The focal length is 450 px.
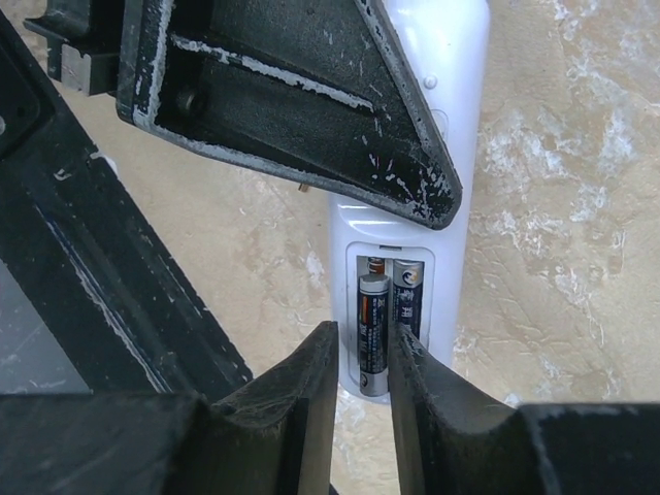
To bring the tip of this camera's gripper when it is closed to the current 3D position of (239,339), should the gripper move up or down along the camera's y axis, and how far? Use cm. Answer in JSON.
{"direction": "down", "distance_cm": 2.9}

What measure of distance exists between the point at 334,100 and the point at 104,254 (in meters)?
0.242

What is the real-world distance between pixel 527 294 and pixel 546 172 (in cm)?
6.4

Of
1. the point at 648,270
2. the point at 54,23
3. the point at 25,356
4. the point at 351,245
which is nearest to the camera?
the point at 54,23

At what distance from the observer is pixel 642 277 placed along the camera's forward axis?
0.699 ft

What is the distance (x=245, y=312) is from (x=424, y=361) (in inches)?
7.49

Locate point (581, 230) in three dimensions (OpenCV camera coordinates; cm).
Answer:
(12.9, -0.9, 21.9)

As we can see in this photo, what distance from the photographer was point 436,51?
10.9cm

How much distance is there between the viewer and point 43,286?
314 mm

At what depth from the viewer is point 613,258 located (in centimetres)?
21.6

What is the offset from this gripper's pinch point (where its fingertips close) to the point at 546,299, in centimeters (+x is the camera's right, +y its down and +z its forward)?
(10.4, -0.1, 8.0)

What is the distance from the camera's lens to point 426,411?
72 millimetres

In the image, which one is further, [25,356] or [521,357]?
[25,356]

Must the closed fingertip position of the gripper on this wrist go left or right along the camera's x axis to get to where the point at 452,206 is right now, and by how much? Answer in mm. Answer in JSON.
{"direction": "right", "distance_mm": 21}

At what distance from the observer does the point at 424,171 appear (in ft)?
0.372

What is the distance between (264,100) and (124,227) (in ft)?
0.697

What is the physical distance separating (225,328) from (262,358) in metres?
0.030

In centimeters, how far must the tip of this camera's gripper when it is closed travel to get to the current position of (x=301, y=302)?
12.2

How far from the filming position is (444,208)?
11.7 centimetres

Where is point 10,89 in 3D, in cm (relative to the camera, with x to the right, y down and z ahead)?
(-19.9, -9.9, 29.6)

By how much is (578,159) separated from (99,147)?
0.912 ft

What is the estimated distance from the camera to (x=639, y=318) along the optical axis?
216 mm

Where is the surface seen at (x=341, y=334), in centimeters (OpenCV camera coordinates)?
(0.4, 3.0, 15.6)

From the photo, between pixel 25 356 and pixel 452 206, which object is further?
pixel 25 356

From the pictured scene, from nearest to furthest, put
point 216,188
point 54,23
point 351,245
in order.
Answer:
1. point 54,23
2. point 351,245
3. point 216,188

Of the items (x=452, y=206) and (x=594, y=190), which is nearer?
(x=452, y=206)

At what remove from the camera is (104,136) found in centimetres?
28.8
